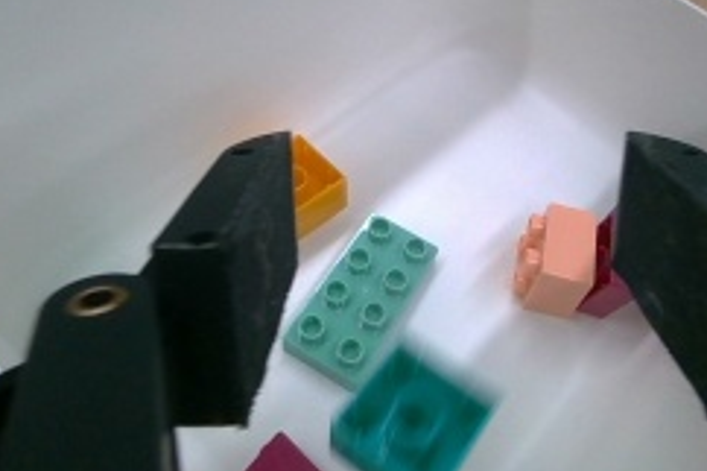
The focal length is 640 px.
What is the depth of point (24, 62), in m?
0.161
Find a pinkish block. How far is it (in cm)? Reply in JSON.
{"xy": [284, 460], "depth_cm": 19.0}
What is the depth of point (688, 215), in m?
0.082
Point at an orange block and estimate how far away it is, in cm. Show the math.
Location: (556, 255)
Opposite edges: (553, 314), (558, 206)
Apparent span = sqrt((558 - 553)^2 + (314 - 206)^2) = 108 px
True span ≈ 4.2 cm
Distance = focal length * true span / apparent span = 640 * 4.2 / 108 = 24.9 cm
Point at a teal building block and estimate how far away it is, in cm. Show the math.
Location: (340, 329)
Opposite edges: (319, 367), (404, 228)
Apparent span = sqrt((404 - 319)^2 + (367 - 228)^2) = 163 px
True span ≈ 6.2 cm
Distance = focal length * true span / apparent span = 640 * 6.2 / 163 = 24.3 cm
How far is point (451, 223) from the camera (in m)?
0.271
